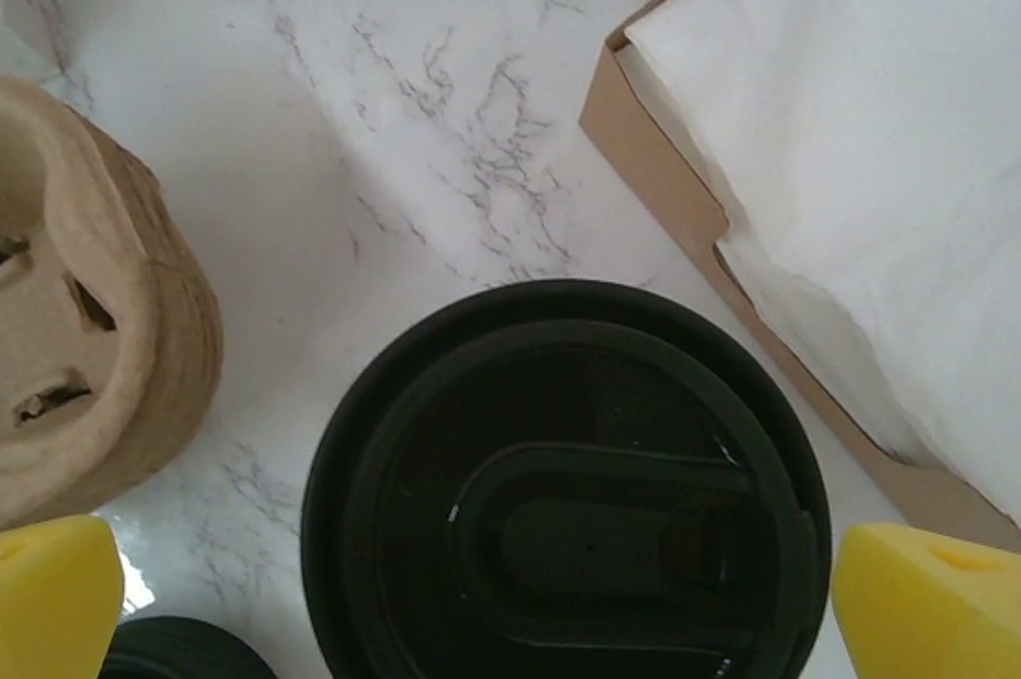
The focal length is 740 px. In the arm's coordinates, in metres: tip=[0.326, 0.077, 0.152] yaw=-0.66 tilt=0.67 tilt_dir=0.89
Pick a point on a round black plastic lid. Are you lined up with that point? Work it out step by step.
Round black plastic lid: pixel (567, 501)
Spot straight below the gripper: (475, 526)
Offset right in the picture ≈ 0.016 m
Offset up in the picture ≈ 0.004 m
Picture right, in the arm's axes = (cos(yaw), sin(yaw)) = (cos(-0.66), sin(-0.66)) = (0.790, -0.613)
Picture up, in the arm's axes = (-sin(yaw), cos(yaw)) = (0.613, 0.790)
Move = offset right × picture right + offset up × picture up = 0.016 × (0.790, -0.613) + 0.004 × (0.613, 0.790) = (0.015, -0.007) m
Target = tip + move = (0.326, 0.077) + (0.015, -0.007) = (0.341, 0.070) m
Length of the move = √(0.015² + (-0.007)²) = 0.017 m
Lined up (within 0.02 m)? 0.017 < 0.02, so yes
